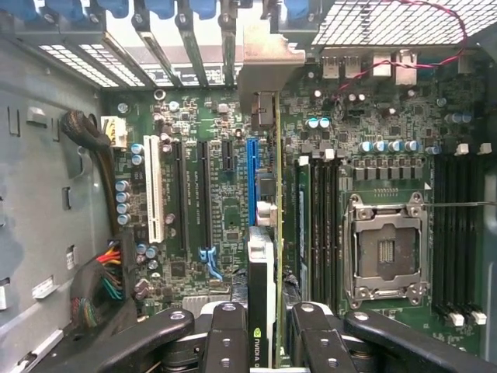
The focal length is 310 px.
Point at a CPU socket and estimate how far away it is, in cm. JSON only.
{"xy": [385, 236], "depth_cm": 26.5}
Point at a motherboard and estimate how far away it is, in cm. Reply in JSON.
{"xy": [378, 151], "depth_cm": 25.9}
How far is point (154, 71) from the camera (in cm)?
20.8
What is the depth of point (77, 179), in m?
0.208
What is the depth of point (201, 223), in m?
0.258
